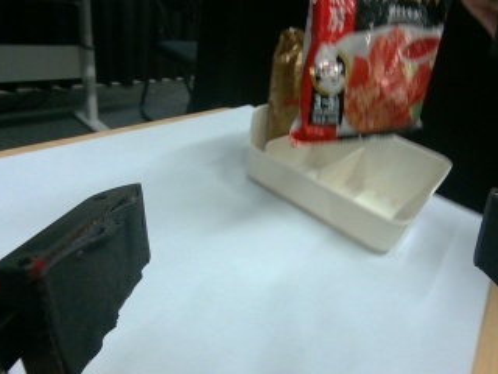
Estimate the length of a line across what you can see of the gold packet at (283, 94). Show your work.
Real size ≈ 13.4 cm
Edges: (280, 135), (289, 28)
Size in pixels = √((289 − 280)² + (135 − 28)²) = 107 px
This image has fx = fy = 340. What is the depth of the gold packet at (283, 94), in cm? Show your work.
Depth = focal length × real size / size in pixels = 340 × 13.4 / 107 = 42.6 cm
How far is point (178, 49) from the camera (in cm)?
175.1
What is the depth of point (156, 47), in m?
1.81
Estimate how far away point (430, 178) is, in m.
0.44
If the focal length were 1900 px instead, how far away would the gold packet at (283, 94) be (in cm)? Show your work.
Depth = focal length × real size / size in pixels = 1900 × 13.4 / 107 = 237.9 cm
